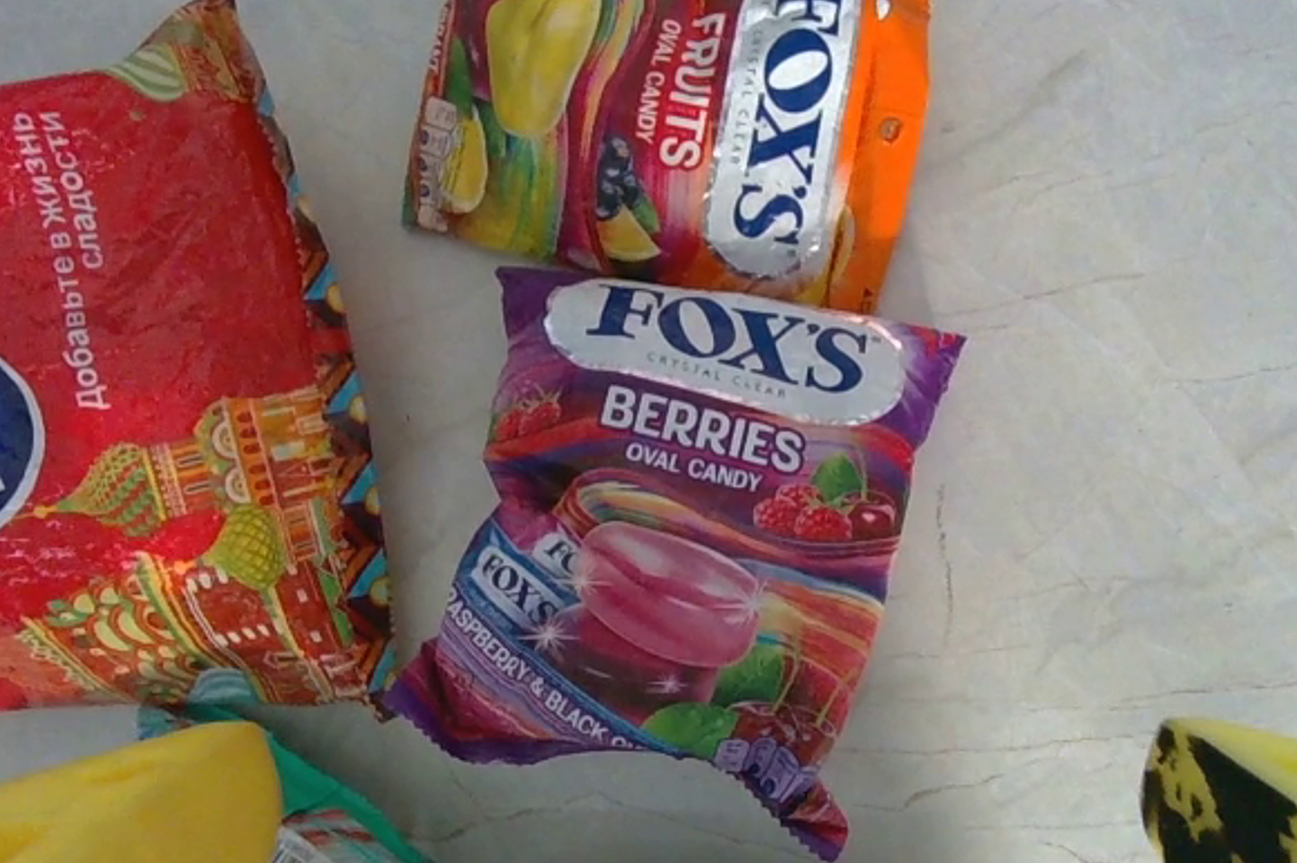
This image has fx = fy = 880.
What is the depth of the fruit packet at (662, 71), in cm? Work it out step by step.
True size ≈ 14.5 cm
Edges: (436, 39), (925, 109)
Apparent size = sqrt((925 - 436)^2 + (109 - 39)^2) = 494 px
Depth = focal length * true size / apparent size = 880 * 14.5 / 494 = 25.8 cm
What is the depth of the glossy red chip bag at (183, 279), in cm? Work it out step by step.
True size ≈ 20.0 cm
Edges: (180, 12), (190, 697)
Apparent size = sqrt((190 - 180)^2 + (697 - 12)^2) = 685 px
Depth = focal length * true size / apparent size = 880 * 20.0 / 685 = 25.7 cm
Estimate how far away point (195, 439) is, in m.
0.24
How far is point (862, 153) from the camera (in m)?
0.25
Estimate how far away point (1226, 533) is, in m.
0.24
